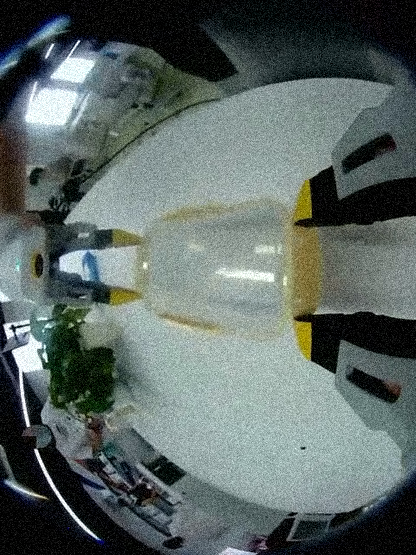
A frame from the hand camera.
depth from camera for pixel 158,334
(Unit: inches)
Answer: about 13.8 inches
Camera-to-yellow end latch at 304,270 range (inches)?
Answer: about 4.1 inches
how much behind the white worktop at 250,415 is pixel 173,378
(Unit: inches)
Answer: about 4.2 inches
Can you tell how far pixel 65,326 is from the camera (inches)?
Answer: about 15.3 inches
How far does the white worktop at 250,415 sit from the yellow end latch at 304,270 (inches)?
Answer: about 10.8 inches
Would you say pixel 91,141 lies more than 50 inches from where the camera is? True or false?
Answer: true
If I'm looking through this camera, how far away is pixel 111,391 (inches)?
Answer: about 16.4 inches
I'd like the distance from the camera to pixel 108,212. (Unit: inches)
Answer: about 17.9 inches
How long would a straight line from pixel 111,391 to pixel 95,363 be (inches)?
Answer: about 4.8 inches
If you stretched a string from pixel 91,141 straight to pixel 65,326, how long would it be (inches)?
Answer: about 132.4 inches
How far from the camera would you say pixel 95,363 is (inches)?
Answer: about 15.1 inches
